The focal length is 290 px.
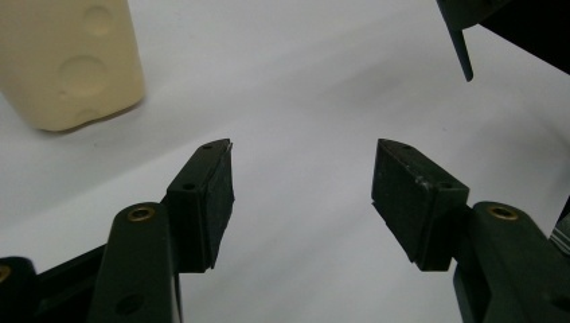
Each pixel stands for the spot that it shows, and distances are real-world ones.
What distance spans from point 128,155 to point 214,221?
15.2 cm

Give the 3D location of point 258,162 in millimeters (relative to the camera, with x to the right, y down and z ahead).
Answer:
(-20, 0, 224)

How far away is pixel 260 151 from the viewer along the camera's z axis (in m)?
0.230

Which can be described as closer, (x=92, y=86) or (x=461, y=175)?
(x=92, y=86)

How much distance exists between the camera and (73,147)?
0.654ft

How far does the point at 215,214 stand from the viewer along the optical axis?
0.280 ft

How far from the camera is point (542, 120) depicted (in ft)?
1.109

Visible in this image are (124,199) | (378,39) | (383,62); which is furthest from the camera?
(378,39)

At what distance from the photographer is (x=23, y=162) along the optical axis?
18.6 centimetres

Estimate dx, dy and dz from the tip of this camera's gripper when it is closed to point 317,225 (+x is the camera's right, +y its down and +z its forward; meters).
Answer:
(0.014, 0.037, 0.090)

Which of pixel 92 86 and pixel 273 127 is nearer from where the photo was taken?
pixel 92 86

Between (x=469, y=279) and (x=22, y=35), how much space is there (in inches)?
8.34

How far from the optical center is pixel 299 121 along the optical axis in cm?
25.7

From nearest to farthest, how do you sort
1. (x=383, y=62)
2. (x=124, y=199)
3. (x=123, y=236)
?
(x=123, y=236) → (x=124, y=199) → (x=383, y=62)

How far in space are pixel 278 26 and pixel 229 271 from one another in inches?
10.90

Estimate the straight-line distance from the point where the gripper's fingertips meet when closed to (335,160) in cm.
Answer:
13.1

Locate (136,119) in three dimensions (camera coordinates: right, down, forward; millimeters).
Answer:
(-114, -33, 223)

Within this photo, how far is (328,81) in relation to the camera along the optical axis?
0.298 meters

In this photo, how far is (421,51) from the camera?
37.1cm

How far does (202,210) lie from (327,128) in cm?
19.8

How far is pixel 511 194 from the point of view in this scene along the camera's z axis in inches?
10.22

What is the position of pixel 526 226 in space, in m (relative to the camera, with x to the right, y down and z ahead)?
(0.056, 0.015, 0.067)

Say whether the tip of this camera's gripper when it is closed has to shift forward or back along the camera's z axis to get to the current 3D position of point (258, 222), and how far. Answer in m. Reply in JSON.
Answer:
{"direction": "forward", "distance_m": 0.083}

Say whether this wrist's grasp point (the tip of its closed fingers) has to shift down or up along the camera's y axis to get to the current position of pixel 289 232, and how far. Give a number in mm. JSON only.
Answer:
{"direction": "down", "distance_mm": 40}

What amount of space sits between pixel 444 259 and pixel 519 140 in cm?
30.9

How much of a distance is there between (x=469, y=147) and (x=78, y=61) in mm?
327
